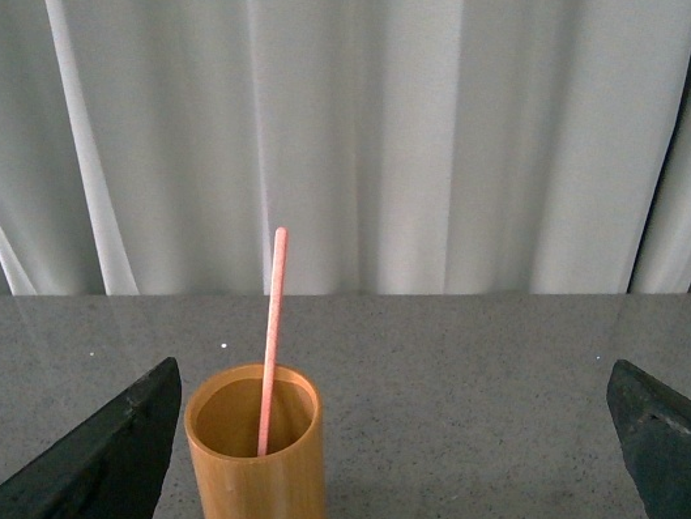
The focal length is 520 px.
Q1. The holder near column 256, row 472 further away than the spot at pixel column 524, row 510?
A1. no

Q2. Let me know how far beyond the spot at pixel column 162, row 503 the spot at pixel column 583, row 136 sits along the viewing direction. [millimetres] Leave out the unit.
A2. 150

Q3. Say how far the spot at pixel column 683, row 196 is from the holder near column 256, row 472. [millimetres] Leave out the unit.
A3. 546

